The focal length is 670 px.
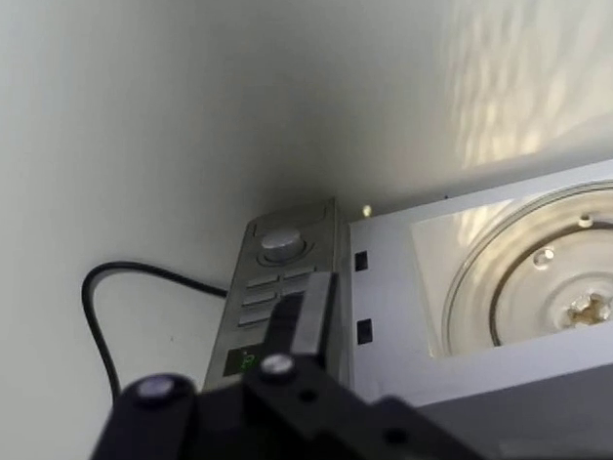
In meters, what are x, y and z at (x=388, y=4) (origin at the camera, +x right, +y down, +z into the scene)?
(0.063, -0.174, 0.507)

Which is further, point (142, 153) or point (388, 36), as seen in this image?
point (142, 153)

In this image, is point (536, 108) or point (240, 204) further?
point (240, 204)

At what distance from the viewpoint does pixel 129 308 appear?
649 mm

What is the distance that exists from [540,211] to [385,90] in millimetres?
163

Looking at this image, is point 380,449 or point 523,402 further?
point 523,402

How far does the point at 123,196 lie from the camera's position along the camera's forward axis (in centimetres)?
59.5

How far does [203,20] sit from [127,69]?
74 mm

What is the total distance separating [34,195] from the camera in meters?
0.599

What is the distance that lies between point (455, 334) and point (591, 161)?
0.194 metres

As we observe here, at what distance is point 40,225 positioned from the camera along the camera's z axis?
0.612 metres

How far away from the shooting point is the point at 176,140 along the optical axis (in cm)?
56.8

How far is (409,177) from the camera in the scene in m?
0.573

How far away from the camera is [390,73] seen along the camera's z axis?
0.532 m

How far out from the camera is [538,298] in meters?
0.579

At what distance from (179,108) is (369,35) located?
6.48 inches

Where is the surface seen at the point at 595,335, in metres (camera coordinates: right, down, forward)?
(0.165, 0.060, 0.366)

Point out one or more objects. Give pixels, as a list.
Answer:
- glass turntable [593, 266]
